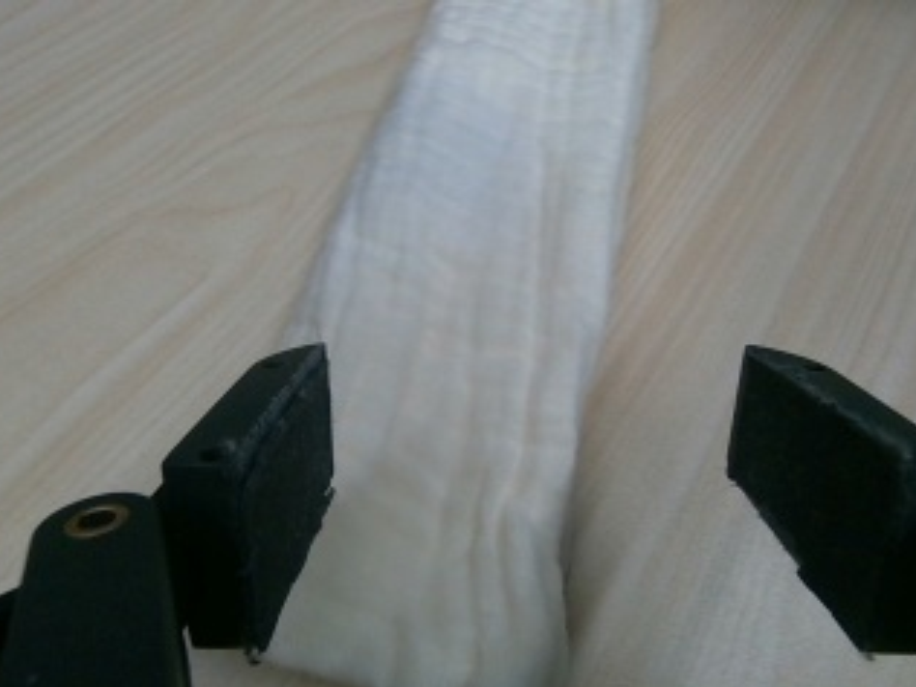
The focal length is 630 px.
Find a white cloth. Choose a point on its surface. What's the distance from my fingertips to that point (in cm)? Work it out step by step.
Where the fingertips would meet: at (532, 389), depth: about 11.4 cm
White cloth: at (453, 300), depth: about 15.9 cm
Ahead = object depth - fingertip depth = 15.9 - 11.4 = 4.5 cm
Right of the fingertips: about -1.6 cm
Down from the fingertips: about -2.0 cm
Distance = sqrt(ahead^2 + right^2 + down^2) = sqrt(4.5^2 + (-1.6)^2 + (-2.0)^2) = 5.2 cm
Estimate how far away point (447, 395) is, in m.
0.147
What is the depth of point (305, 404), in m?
0.087
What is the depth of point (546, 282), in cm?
16.4
